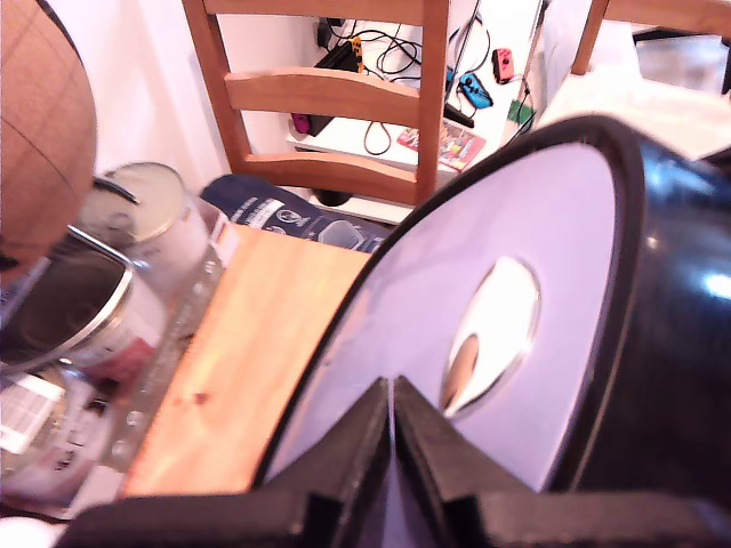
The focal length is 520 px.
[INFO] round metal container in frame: Yes.
